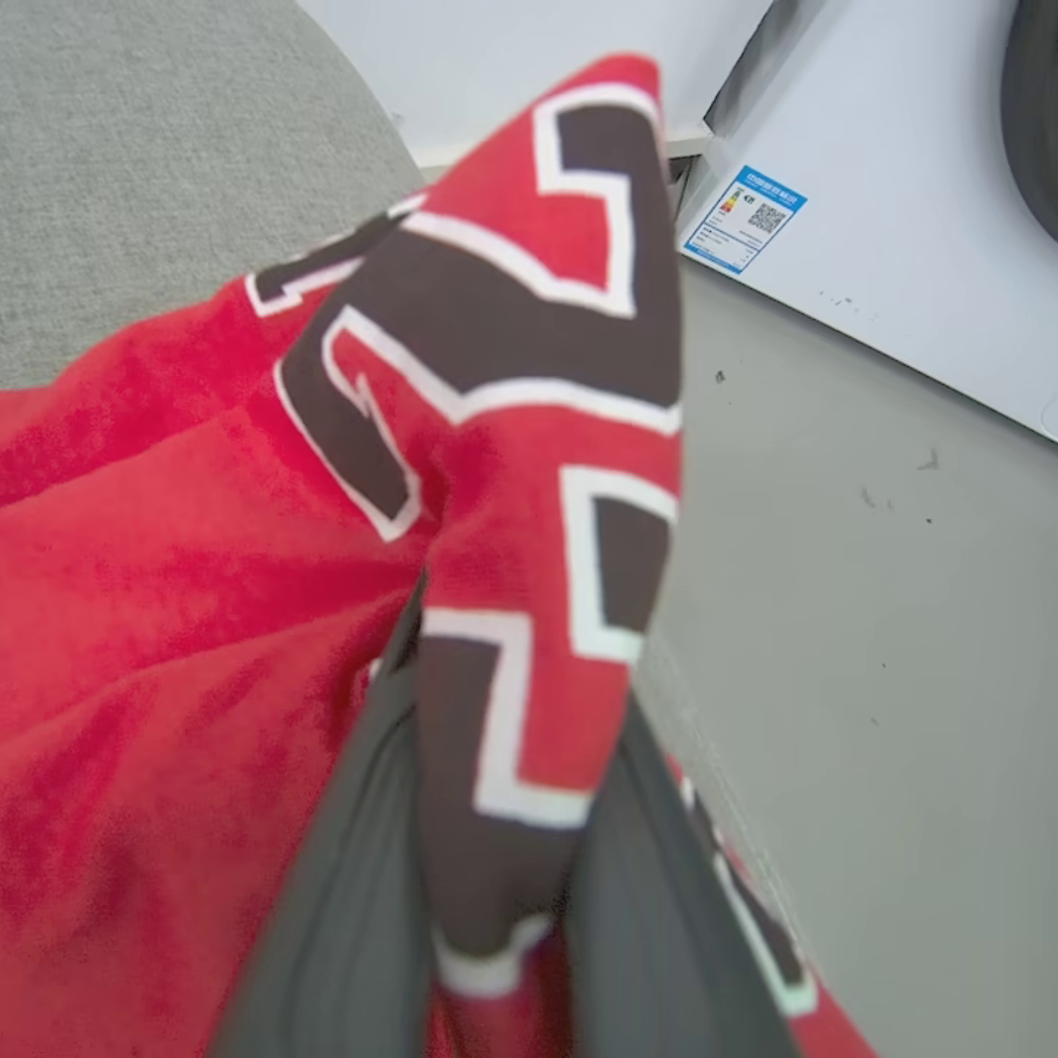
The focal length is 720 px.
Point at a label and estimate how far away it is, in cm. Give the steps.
Location: (756, 207)
Edge pixels: (713, 260), (775, 182)
Apparent size = √((775 - 713)² + (260 - 182)²) = 100 px
Physical size ≈ 9.8 cm
Distance = focal length · physical size / apparent size = 720 · 9.8 / 100 = 70.6 cm
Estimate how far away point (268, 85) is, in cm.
25.1
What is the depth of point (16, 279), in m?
0.176
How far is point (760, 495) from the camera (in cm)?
66.5
